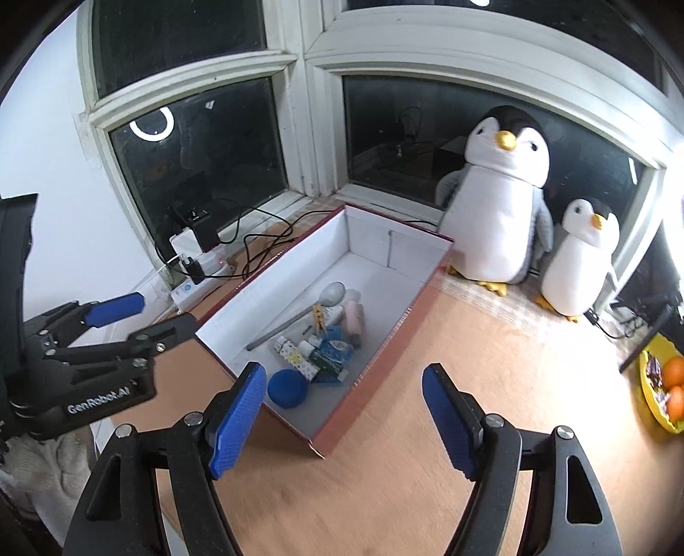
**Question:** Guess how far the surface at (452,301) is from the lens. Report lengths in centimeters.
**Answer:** 39.2 centimetres

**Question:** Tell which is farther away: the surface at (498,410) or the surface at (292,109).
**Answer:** the surface at (292,109)

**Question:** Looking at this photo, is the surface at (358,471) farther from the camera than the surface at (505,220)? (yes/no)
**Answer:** no

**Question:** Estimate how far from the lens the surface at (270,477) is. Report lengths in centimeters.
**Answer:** 24.1 centimetres

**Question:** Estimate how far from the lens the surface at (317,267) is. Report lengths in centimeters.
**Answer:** 42.3 centimetres

